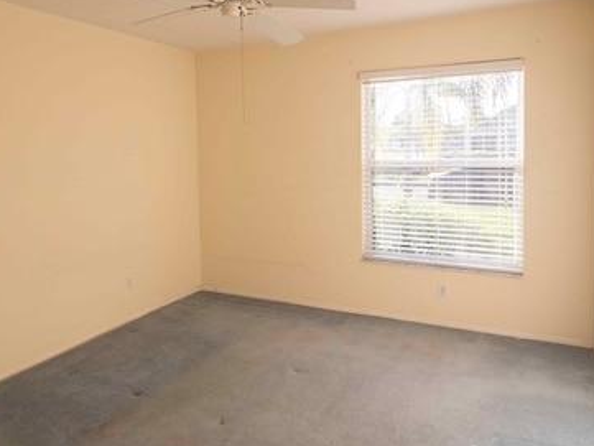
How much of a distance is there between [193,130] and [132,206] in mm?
1111

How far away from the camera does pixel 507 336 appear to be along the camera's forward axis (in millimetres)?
4011

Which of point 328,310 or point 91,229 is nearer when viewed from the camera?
point 91,229

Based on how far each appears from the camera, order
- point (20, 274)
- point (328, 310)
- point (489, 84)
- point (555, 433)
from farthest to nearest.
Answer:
1. point (328, 310)
2. point (489, 84)
3. point (20, 274)
4. point (555, 433)

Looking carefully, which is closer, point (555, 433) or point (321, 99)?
point (555, 433)

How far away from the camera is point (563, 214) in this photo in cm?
378

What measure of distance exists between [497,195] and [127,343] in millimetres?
2972

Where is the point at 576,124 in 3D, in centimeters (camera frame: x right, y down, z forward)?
(188, -68, 365)

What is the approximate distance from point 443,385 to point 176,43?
3439 millimetres

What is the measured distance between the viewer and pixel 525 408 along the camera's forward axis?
2969mm

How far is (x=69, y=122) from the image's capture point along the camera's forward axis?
3.53 meters

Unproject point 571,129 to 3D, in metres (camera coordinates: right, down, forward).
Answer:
(1.85, -0.65, 3.67)

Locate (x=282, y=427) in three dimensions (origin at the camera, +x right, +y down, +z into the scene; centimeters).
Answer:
(-9, 103, 271)

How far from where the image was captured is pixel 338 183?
445 cm

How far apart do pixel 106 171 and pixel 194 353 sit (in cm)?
156

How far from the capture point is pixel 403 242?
4366 mm

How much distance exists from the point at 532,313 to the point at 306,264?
5.85ft

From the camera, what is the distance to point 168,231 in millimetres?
4695

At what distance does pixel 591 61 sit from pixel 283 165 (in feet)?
7.89

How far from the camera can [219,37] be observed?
13.8 feet

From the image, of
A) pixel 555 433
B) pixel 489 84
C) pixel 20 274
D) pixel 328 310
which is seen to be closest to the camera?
pixel 555 433

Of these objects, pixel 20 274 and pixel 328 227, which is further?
pixel 328 227

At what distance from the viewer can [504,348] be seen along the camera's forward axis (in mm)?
3800
